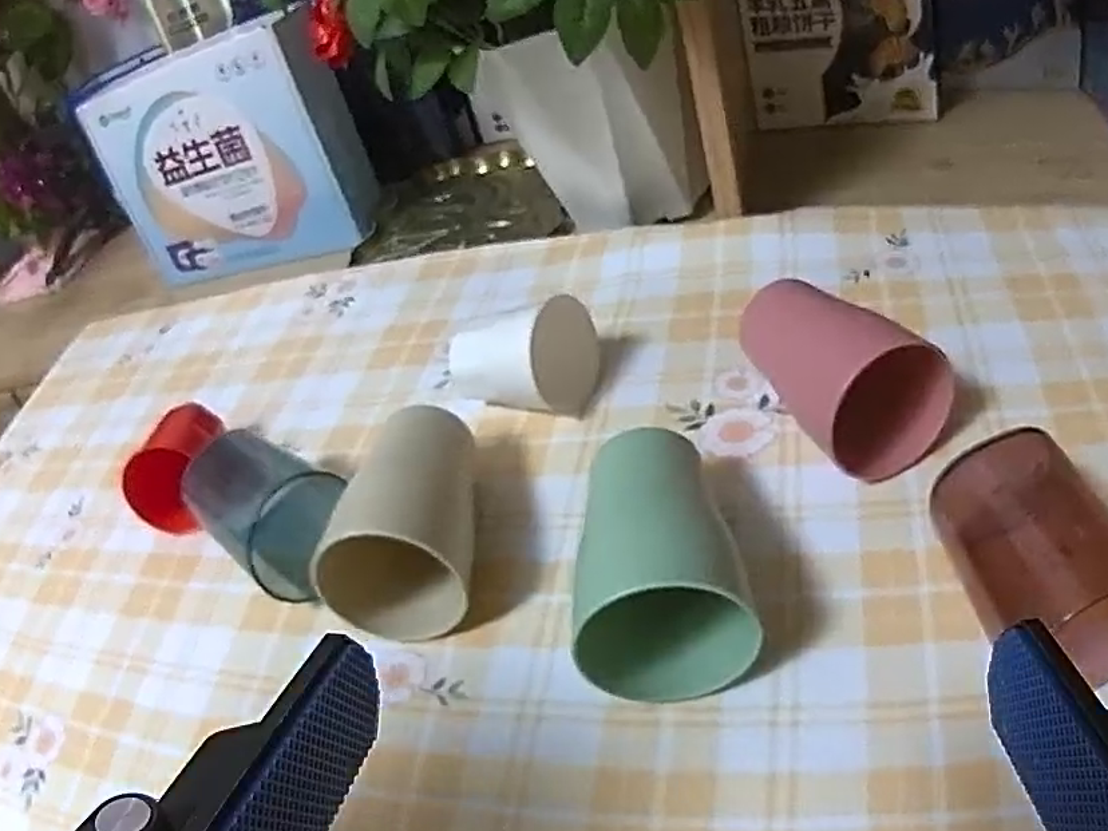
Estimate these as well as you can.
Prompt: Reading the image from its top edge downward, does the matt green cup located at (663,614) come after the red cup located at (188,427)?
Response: yes

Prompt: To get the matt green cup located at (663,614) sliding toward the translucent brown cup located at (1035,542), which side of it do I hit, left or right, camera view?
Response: left

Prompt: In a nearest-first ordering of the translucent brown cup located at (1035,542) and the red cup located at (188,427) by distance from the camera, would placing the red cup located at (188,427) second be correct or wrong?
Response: correct

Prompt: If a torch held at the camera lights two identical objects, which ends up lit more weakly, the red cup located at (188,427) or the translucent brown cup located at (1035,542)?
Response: the red cup

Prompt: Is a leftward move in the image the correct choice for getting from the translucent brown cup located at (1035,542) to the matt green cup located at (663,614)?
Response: yes

